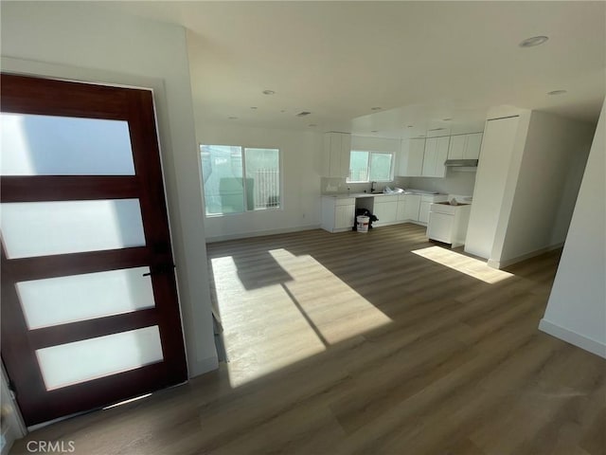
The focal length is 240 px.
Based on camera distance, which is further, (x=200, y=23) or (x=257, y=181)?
(x=257, y=181)

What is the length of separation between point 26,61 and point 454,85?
3.24 metres

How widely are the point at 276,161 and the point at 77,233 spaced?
452 centimetres

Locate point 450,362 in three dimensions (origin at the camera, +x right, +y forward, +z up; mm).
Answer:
(1283, 2053, -1176)

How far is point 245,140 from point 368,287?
3937 mm

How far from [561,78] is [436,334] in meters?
2.67

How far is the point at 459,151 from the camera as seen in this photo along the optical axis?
589cm

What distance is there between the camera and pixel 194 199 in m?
1.67

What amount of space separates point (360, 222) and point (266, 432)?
16.9 ft

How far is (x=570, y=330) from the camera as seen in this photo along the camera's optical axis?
2311 millimetres

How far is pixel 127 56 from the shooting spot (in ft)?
4.45

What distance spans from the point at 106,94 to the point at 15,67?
0.36 metres

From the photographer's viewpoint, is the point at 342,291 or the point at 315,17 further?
the point at 342,291

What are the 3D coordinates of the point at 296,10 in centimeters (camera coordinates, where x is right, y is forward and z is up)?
(-3, 130, 120)

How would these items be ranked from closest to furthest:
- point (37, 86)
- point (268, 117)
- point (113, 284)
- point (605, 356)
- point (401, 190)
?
point (37, 86) → point (113, 284) → point (605, 356) → point (268, 117) → point (401, 190)

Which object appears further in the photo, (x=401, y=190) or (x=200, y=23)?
(x=401, y=190)

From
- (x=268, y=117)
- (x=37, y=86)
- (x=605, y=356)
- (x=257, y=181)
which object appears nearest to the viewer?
(x=37, y=86)

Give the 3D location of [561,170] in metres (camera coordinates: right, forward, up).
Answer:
(4.57, 4.17, 1.01)

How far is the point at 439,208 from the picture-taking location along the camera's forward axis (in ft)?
16.8

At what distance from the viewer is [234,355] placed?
6.97ft

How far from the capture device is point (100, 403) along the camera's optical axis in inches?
64.7

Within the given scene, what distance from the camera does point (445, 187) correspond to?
683cm

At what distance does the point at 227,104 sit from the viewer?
335 centimetres
